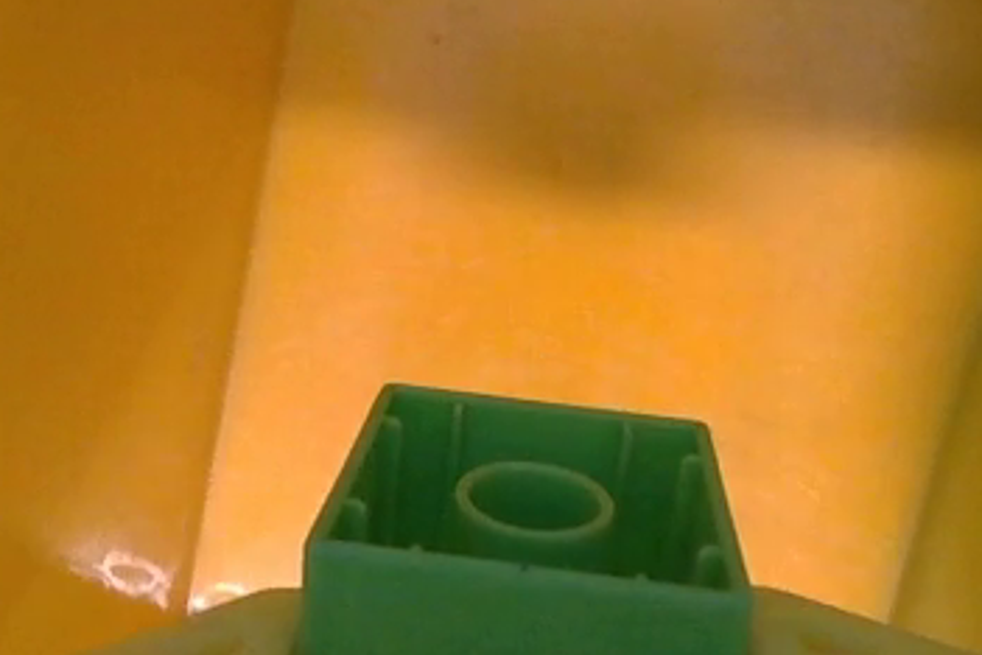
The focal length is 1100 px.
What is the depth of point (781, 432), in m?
0.151
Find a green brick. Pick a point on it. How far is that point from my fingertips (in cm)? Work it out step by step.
Where the fingertips would meet: at (515, 642), depth: about 9.3 cm
Green brick: at (524, 603), depth: about 7.8 cm
Ahead = object depth - fingertip depth = 7.8 - 9.3 = -1.5 cm
Right of the fingertips: about 0.0 cm
Down from the fingertips: about -0.8 cm
Straight-line distance = sqrt(ahead^2 + right^2 + down^2) = sqrt((-1.5)^2 + 0.0^2 + (-0.8)^2) = 1.7 cm
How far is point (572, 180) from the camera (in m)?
0.149
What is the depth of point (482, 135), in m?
0.149
